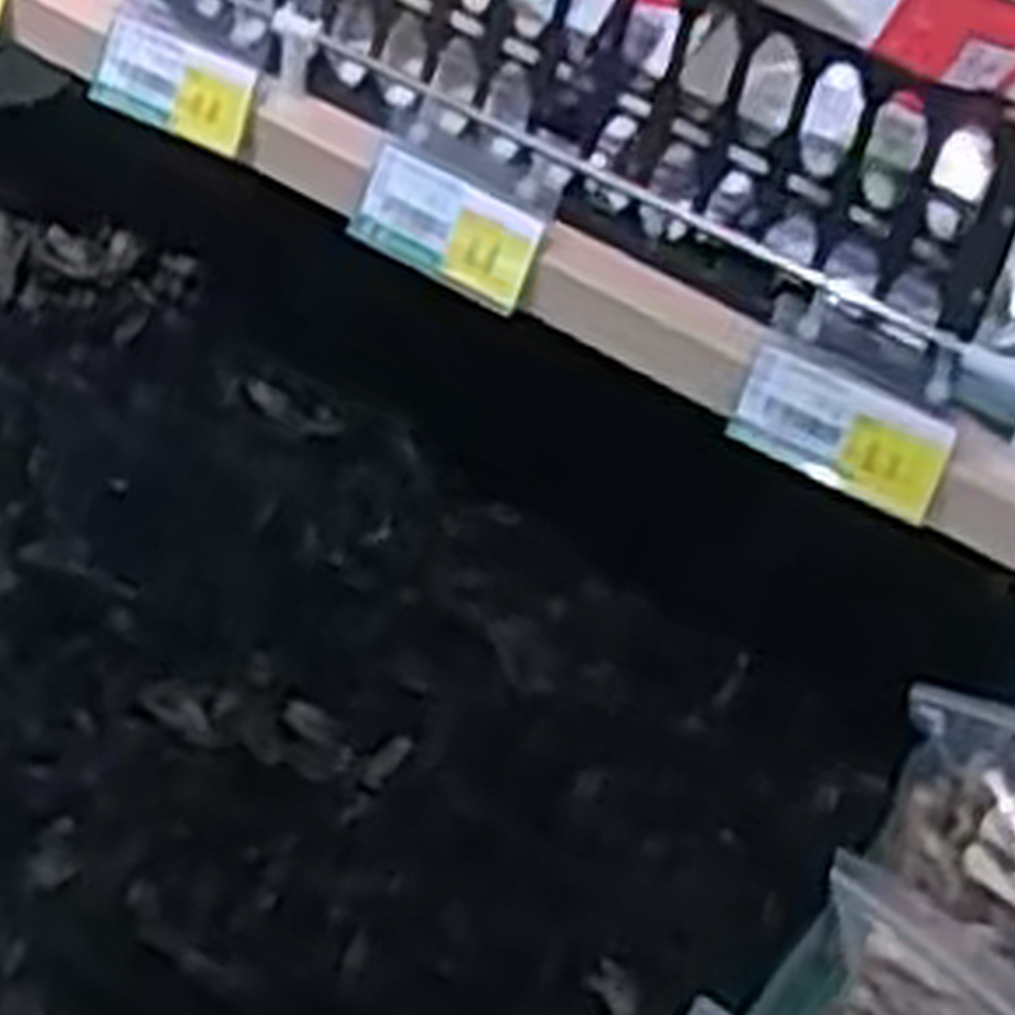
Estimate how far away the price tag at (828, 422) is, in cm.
75.0
